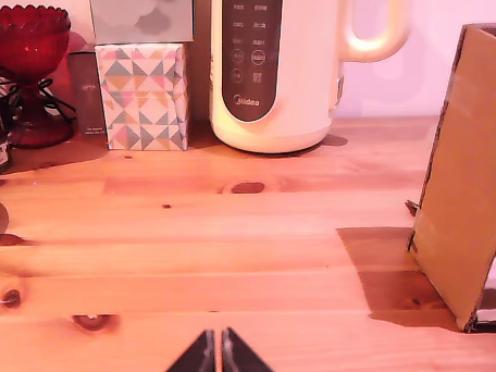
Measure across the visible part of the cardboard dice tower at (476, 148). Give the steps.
Actual size: about 19.1 cm
Edges: (476, 25), (476, 330)
Apparent size = 330 - 25 = 305 px
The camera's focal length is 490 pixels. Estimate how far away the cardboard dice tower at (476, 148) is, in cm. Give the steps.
Distance = focal length * actual size / apparent size = 490 * 19.1 / 305 = 30.7 cm
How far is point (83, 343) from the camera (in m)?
0.319
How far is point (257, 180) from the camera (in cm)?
50.5
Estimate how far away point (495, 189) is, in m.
0.289
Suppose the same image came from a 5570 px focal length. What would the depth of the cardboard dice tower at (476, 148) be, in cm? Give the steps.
Distance = focal length * actual size / apparent size = 5570 * 19.1 / 305 = 348.8 cm
